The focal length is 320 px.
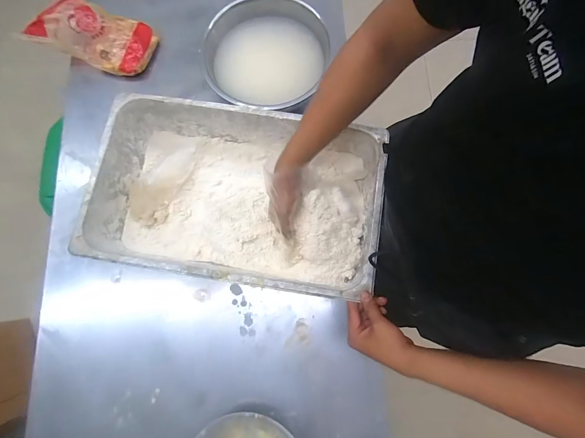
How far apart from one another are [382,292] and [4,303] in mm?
1857

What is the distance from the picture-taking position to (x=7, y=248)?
161.4cm

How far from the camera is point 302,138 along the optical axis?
531mm

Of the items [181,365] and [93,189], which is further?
[181,365]

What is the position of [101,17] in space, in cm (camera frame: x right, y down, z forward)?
(-44.6, -47.2, 73.3)

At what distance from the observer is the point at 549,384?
1.283 ft

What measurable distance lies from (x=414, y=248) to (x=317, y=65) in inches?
21.17

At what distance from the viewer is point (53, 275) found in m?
0.692

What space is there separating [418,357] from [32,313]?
1.902m

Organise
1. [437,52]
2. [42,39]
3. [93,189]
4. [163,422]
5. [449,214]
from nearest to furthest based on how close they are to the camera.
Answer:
[437,52] → [449,214] → [93,189] → [163,422] → [42,39]

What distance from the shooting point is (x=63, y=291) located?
0.692 m

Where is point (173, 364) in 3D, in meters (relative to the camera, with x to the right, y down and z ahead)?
(-0.248, 0.303, 0.664)

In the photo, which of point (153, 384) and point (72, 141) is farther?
point (72, 141)

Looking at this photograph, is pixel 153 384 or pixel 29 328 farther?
pixel 29 328

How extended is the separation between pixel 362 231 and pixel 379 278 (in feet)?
0.336

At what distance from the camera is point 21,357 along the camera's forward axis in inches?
51.41

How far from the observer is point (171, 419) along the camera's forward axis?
0.635 metres

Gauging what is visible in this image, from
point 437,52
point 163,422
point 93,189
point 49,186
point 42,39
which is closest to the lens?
point 437,52

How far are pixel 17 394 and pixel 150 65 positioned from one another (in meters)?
1.367

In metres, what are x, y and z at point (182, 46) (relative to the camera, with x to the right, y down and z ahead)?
(-0.286, -0.450, 0.817)

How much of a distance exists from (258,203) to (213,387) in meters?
0.391

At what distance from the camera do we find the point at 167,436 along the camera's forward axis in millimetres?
631

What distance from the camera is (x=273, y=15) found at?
0.741 metres
